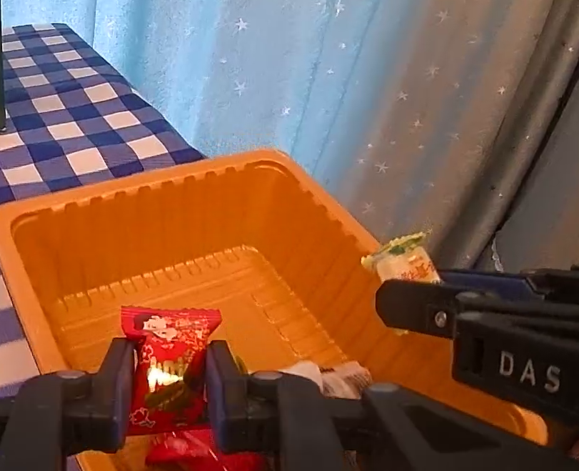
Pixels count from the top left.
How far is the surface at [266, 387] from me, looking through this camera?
about 103 mm
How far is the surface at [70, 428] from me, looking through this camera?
about 86 mm
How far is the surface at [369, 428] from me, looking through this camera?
about 93 mm
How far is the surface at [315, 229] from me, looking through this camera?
about 361 mm
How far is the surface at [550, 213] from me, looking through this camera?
about 1068 mm
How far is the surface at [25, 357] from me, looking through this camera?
about 278 mm
